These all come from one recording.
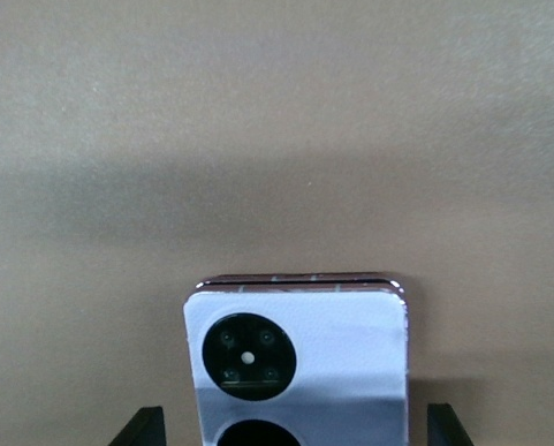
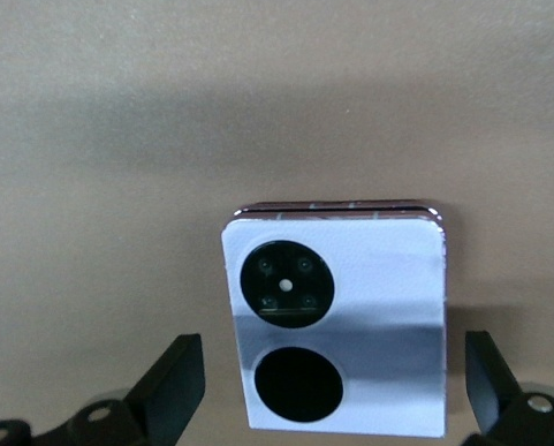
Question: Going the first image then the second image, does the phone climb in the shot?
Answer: yes

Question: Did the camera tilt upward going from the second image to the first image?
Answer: yes

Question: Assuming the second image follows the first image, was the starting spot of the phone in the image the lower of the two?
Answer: yes

